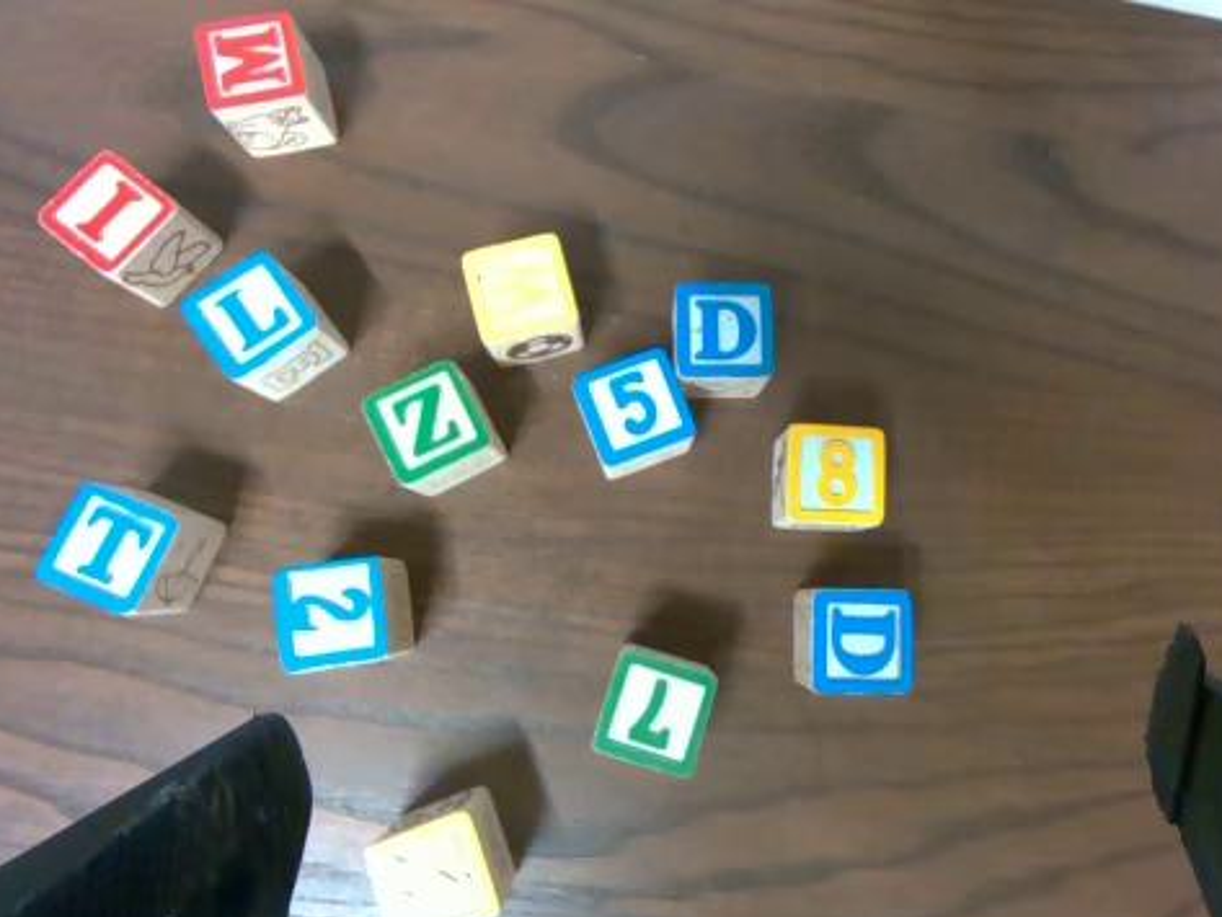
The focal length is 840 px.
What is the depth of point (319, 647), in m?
0.24
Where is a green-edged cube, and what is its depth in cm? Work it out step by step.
Position in the image: (662, 688)
Edge pixels: (640, 766), (672, 657)
Apparent span = √((672 − 640)² + (766 − 657)²) = 114 px
True span ≈ 3.2 cm
Depth = focal length × true span / apparent span = 840 × 3.2 / 114 = 23.6 cm
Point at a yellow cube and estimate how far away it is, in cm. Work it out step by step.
Position in the image: (520, 288)
Edge pixels: (508, 243), (537, 359)
Apparent span = √((537 − 508)² + (359 − 243)²) = 120 px
True span ≈ 3.7 cm
Depth = focal length × true span / apparent span = 840 × 3.7 / 120 = 25.9 cm
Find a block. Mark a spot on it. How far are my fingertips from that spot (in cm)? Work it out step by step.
Where the fingertips would meet: at (708, 768), depth ≈ 9.5 cm
Block: at (112, 218), depth ≈ 24.9 cm
Ahead = object depth − fingertip depth = 24.9 − 9.5 = 15.4 cm
Right of the fingertips ≈ -17.9 cm
Down from the fingertips ≈ -10.8 cm
Total distance = √(ahead² + right² + down²) = √(15.4² + (-17.9)² + (-10.8)²) = 26.0 cm
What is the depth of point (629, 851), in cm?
26.6
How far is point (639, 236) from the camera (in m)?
0.30
